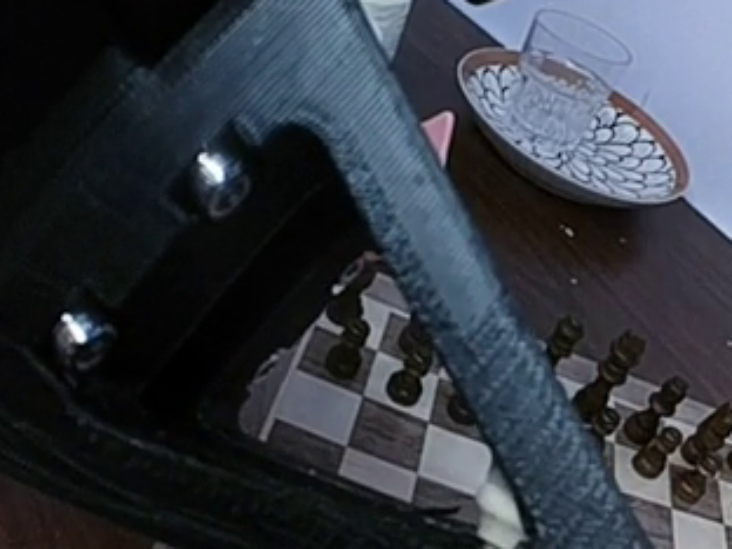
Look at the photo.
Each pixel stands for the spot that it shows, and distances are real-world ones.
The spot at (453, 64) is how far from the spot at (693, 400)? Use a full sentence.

Taking depth into account, the spot at (693, 400) and the spot at (453, 64) are 385 millimeters apart.

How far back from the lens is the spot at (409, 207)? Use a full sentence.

Looking through the camera, the spot at (409, 207) is about 78 millimeters away.

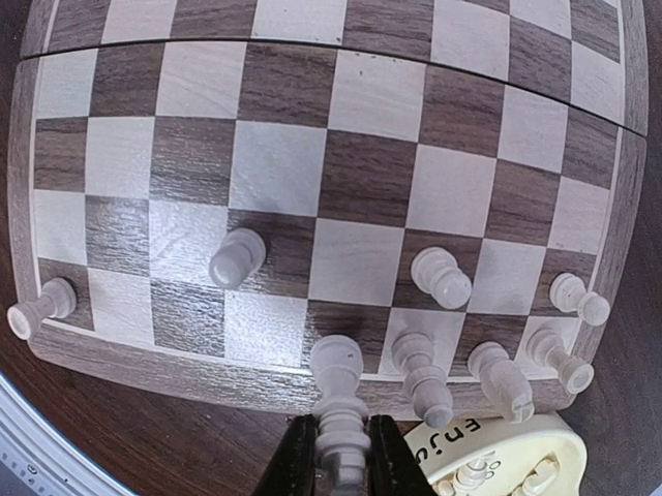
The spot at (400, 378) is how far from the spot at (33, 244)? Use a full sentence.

Taking depth into account, the spot at (33, 244) and the spot at (400, 378) are 169 millimeters apart.

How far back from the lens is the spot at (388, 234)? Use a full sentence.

Looking through the camera, the spot at (388, 234) is about 120 millimeters away.

